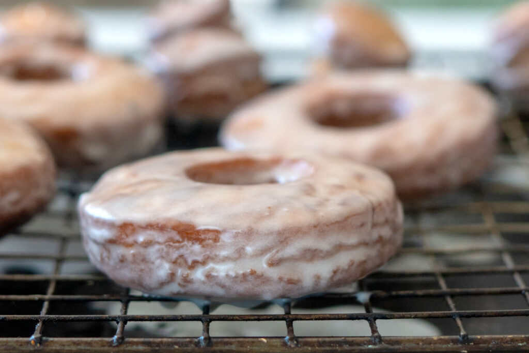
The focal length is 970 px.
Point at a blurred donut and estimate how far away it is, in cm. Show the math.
Position in the image: (378, 126)
Edge pixels: (235, 113), (495, 136)
Size in pixels = sqrt((495 - 235)^2 + (136 - 113)^2) = 261 px
Real size: about 9.3 cm
Depth = focal length * real size / size in pixels = 970 * 9.3 / 261 = 34.6 cm
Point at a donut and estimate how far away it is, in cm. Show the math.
Position in the image: (239, 222)
Edge pixels: (83, 225), (400, 222)
Size in pixels = sqrt((400 - 83)^2 + (225 - 222)^2) = 317 px
Real size: about 8.3 cm
Depth = focal length * real size / size in pixels = 970 * 8.3 / 317 = 25.4 cm
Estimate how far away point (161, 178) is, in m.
0.27
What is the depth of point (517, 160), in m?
0.38
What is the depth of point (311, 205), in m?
0.25
